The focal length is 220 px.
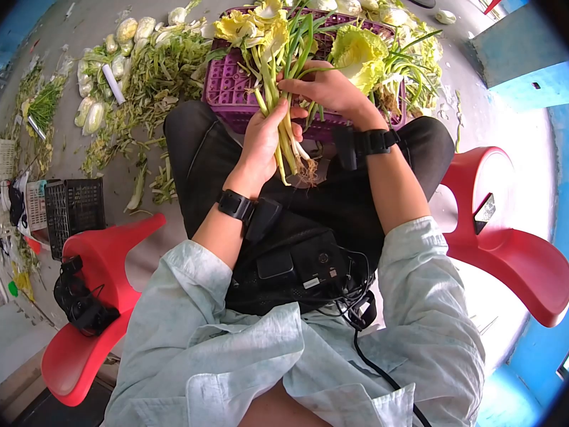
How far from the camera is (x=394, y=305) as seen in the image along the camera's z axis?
275 millimetres

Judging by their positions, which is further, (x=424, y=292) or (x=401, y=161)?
(x=401, y=161)

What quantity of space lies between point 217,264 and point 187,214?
14.0cm

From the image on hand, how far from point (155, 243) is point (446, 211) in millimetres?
1495

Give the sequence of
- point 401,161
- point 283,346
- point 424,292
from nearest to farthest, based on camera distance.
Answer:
point 283,346 → point 424,292 → point 401,161

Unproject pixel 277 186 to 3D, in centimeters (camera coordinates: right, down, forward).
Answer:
(-1.2, -4.8, 39.4)

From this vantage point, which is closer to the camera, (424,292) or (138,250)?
(424,292)

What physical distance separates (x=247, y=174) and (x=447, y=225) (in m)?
1.18

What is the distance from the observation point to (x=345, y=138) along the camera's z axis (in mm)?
310

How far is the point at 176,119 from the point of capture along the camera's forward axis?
0.40m

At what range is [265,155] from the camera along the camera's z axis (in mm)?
320

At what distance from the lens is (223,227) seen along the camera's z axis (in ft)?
1.06

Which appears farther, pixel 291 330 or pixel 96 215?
pixel 96 215

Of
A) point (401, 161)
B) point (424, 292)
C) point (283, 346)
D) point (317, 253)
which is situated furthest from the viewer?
point (317, 253)

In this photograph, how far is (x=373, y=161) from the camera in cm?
31.0

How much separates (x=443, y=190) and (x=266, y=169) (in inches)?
41.03

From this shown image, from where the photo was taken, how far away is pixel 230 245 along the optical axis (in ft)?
1.10

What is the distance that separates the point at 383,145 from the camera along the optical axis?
0.929ft

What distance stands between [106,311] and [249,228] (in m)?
0.67

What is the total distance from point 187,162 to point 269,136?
0.19 m

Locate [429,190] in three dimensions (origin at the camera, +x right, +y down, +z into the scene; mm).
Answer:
(278, -44, 350)

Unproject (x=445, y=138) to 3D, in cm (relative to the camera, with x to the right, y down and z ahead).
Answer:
(31.4, -14.5, 32.1)

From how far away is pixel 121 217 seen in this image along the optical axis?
979 mm
